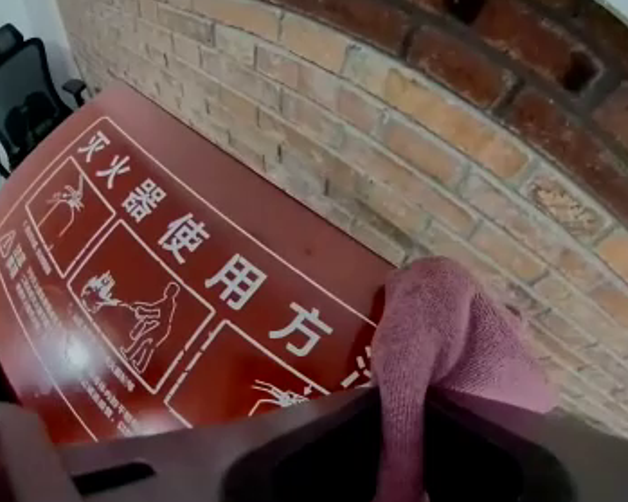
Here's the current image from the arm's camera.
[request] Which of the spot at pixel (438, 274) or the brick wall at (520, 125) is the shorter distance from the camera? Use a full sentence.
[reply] Weighing the spot at pixel (438, 274) against the brick wall at (520, 125) for camera distance, the nearer is the spot at pixel (438, 274).
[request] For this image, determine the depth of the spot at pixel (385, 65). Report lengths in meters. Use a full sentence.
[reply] Along the camera's viewing axis, the spot at pixel (385, 65) is 0.265 meters out.
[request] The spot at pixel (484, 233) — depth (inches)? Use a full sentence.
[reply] The spot at pixel (484, 233) appears at a camera distance of 12.6 inches.
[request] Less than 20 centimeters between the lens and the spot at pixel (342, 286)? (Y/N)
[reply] Y.
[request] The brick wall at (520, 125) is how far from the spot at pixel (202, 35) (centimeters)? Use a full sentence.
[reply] From the spot at pixel (202, 35) to the brick wall at (520, 125) it is 55.9 centimeters.
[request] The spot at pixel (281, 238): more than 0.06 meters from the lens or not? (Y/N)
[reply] Y.
